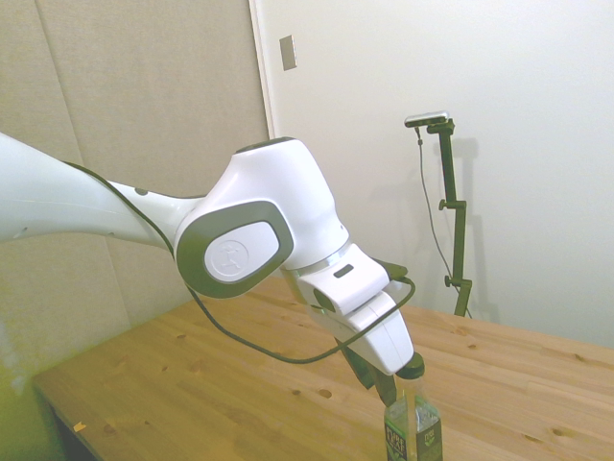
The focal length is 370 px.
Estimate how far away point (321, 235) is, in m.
0.38
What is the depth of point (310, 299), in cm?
39.5
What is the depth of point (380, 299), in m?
0.36
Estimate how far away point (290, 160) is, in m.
0.36
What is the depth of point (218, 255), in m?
0.34
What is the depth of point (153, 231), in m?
0.43
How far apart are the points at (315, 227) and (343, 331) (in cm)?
13.1
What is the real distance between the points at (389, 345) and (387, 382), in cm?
10.9
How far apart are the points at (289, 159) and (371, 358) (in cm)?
21.7
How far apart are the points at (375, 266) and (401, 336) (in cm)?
7.2
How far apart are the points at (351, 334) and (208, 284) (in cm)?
16.4
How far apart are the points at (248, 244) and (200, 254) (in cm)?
4.4
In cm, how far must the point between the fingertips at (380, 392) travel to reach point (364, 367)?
3.6
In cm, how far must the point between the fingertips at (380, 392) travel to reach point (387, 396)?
4.0
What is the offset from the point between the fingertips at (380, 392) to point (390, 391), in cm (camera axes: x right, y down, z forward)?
0.5, -1.7, -3.7
